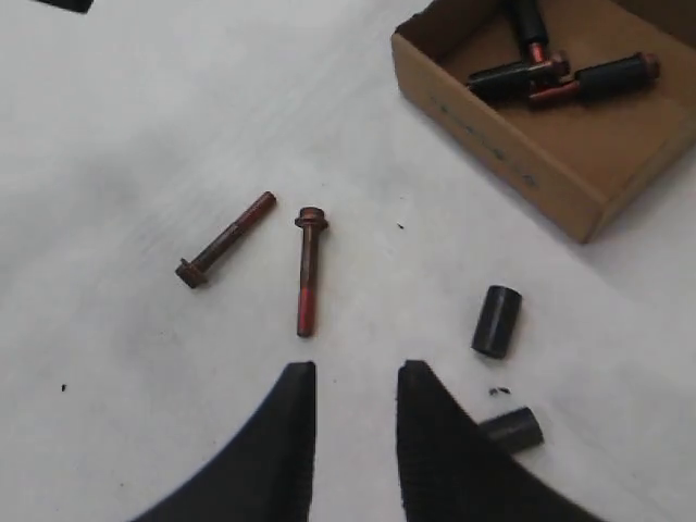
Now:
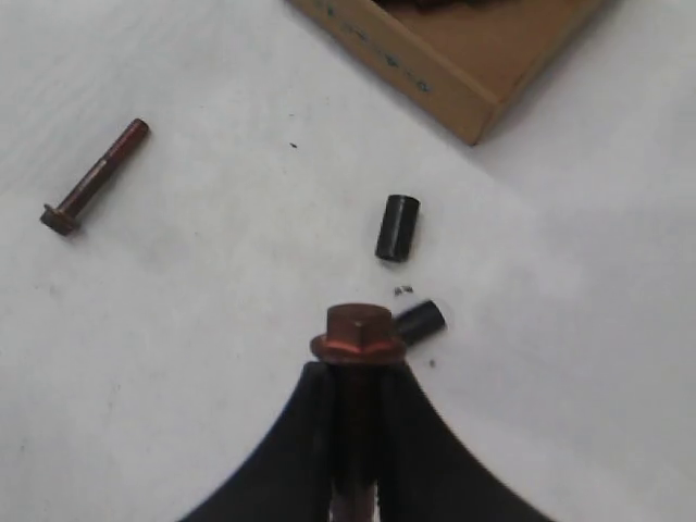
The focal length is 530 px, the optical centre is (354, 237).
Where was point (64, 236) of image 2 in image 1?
[192, 289]
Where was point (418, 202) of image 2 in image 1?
[520, 297]
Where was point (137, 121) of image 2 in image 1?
[267, 193]
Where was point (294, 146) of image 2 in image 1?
[401, 227]
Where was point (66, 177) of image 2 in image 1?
[202, 238]
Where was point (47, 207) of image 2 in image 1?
[183, 261]
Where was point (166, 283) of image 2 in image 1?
[270, 342]
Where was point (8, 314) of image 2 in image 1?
[135, 352]
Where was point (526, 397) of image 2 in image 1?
out of view
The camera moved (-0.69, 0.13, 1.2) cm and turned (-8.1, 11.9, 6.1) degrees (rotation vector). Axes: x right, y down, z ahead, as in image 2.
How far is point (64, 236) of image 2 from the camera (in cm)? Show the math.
In image 1: (192, 289)
Lens distortion: small
With the camera's turn undone = (192, 289) rotated by (8.1, -11.9, -6.1) degrees = (66, 240)
Disparity in y = 240 - 236 = 4 px, too small to triangulate
Depth by eye ≈ 28.2 cm
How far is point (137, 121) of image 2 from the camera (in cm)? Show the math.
In image 1: (267, 193)
Lens distortion: small
With the camera's turn undone = (267, 193) rotated by (8.1, -11.9, -6.1) degrees = (136, 128)
Disparity in y = 128 - 121 = 7 px, too small to triangulate
Depth by eye ≈ 28.8 cm
